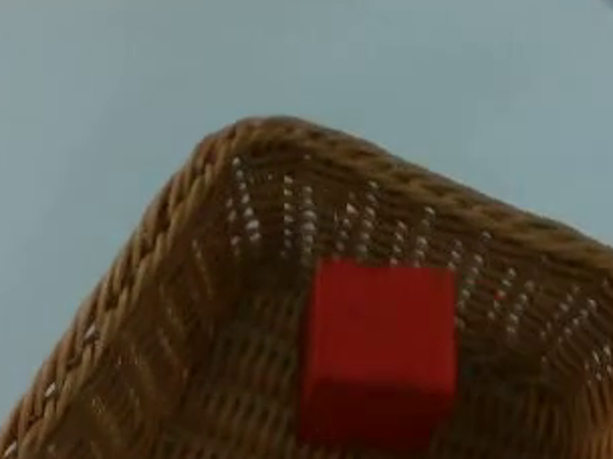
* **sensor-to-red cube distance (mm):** 406
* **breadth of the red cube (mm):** 50
